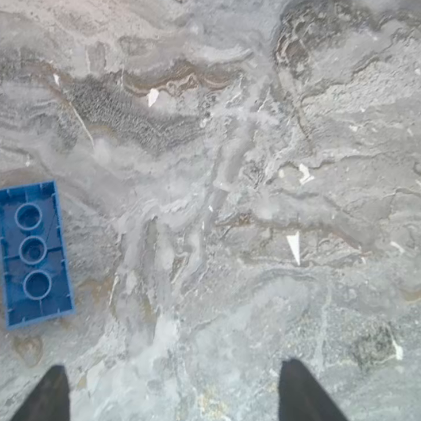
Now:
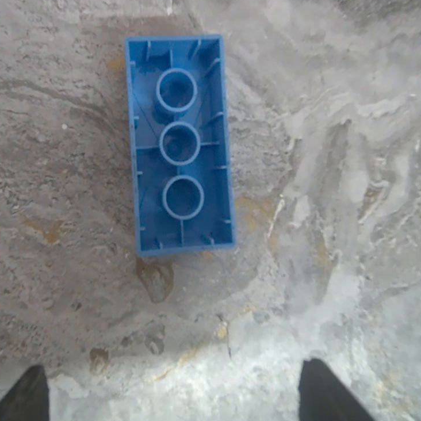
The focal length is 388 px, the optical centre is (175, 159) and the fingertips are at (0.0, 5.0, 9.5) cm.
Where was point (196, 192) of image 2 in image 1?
[46, 279]
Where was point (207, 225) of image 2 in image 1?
[57, 301]
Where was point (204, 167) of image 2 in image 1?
[52, 262]
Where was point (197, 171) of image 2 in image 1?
[47, 266]
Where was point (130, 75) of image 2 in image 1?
out of view
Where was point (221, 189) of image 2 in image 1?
[64, 275]
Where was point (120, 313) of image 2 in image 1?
[3, 381]
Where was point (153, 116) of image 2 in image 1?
[15, 235]
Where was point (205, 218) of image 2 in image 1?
[55, 296]
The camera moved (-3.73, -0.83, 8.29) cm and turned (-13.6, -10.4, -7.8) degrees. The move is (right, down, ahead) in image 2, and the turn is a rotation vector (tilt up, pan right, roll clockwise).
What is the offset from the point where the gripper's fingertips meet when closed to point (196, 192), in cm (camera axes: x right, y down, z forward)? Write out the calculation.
Match in image 1: (46, 279)
Lens distortion: small
With the camera's turn undone = (46, 279) rotated by (13.6, 10.4, 7.8) degrees = (116, 168)
Disparity in x = 116 - 196 = -80 px
Pixels from centre = 116 - 175 = -59 px
Depth = (focal length × move right - pixels from centre × move ahead) / disparity = (388 × (-3.73) - (-59) × 8.29) / (-80) = (-1447.24 - (-489.11)) / (-80) = -958.13 / (-80) = 12.0 cm
Right of the camera = (x - centre x) × depth / focal length = (196 - 175) × 12.0 / 388 = 0.6 cm
Down from the camera = (y - centre y) × depth / focal length = (192 - 159) × 12.0 / 388 = 1.0 cm
From the fingertips = (right, down, depth) - fingertips = (0.6, 1.0, 12.0) - (0.0, 5.0, 9.5) = (0.6, -4.0, 2.5) cm
Between the fingers? no
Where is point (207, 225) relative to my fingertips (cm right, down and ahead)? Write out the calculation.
Match in image 1: (57, 301)
Lens distortion: small
With the camera's turn undone = (57, 301) rotated by (13.6, 10.4, 7.8) degrees = (124, 189)
Disparity in x = 124 - 207 = -83 px
Pixels from centre = 124 - 175 = -51 px
Depth = (focal length × move right - pixels from centre × move ahead) / disparity = (388 × (-3.73) - (-51) × 8.29) / (-83) = (-1447.24 - (-422.79)) / (-83) = -1024.45 / (-83) = 12.3 cm
Right of the camera = (x - centre x) × depth / focal length = (207 - 175) × 12.3 / 388 = 1.0 cm
Down from the camera = (y - centre y) × depth / focal length = (225 - 159) × 12.3 / 388 = 2.1 cm
From the fingertips = (right, down, depth) - fingertips = (1.0, 2.1, 12.3) - (0.0, 5.0, 9.5) = (1.0, -2.9, 2.8) cm
Between the fingers? no
